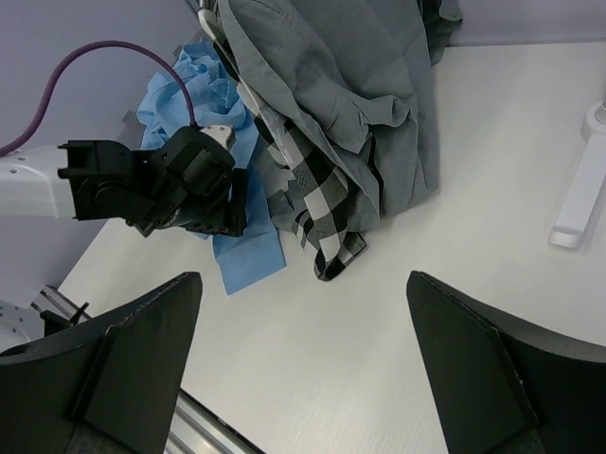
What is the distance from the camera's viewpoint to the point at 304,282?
0.536m

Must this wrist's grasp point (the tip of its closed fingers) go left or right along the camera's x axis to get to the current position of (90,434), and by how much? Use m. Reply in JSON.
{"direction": "left", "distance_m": 0.043}

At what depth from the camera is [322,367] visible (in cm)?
46.5

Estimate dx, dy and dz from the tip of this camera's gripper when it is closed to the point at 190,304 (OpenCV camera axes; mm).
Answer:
(-42, 8, -11)

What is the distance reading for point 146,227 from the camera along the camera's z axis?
1.345 feet

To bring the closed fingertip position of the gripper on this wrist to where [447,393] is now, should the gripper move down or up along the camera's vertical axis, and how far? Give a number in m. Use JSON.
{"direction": "down", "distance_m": 0.029}

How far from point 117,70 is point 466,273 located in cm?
79.8

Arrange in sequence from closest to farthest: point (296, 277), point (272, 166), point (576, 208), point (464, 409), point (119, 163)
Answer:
point (464, 409), point (119, 163), point (576, 208), point (296, 277), point (272, 166)

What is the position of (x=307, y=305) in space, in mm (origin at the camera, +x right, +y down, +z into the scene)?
(1, 104, 516)

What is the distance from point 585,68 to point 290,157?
1.510 ft

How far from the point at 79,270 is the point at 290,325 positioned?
20.99 inches

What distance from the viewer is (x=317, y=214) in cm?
43.2

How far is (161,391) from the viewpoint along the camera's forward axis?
11.1cm

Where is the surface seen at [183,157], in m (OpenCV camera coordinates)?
(-0.128, -0.077, 0.384)

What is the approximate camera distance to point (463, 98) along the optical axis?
0.583 meters

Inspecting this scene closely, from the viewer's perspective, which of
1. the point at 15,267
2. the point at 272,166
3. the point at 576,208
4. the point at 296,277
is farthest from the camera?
the point at 15,267

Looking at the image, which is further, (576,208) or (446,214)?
(446,214)

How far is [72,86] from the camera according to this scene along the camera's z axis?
73.2cm

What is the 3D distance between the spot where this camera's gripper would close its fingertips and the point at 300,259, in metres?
0.410

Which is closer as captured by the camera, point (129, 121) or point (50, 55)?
point (50, 55)

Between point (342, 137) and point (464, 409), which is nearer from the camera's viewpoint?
point (464, 409)

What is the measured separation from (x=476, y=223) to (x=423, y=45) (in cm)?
28.7

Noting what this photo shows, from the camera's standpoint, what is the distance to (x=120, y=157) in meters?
0.383

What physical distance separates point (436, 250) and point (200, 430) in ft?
1.290

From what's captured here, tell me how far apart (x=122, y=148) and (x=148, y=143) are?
0.386 meters

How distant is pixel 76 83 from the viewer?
29.00 inches

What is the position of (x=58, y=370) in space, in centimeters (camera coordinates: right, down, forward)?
(-4.5, 2.5, 6.6)
